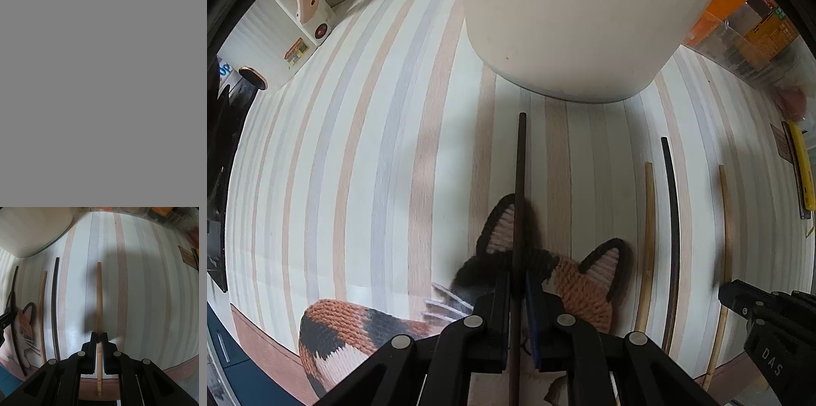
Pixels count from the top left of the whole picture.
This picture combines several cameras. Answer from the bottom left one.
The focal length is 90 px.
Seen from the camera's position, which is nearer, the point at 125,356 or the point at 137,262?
the point at 125,356

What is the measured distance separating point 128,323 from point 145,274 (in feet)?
0.25

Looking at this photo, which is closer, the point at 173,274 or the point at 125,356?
the point at 125,356

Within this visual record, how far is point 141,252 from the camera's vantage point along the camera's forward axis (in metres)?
0.12

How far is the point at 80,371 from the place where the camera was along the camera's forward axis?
0.197 feet

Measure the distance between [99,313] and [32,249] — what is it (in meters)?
0.15

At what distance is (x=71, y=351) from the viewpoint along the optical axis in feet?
0.39

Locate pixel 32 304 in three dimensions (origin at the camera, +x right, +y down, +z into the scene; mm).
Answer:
(-104, -5, 120)

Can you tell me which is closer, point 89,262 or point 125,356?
point 125,356

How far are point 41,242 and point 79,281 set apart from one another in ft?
0.33

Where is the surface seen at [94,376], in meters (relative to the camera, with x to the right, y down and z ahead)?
(-0.008, 0.109, 0.119)

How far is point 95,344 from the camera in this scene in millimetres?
91

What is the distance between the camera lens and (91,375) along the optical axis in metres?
0.12

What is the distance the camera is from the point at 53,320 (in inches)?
4.71

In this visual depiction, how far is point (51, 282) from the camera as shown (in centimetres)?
12.0

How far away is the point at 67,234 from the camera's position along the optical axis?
4.78 inches

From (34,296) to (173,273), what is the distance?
23.4cm
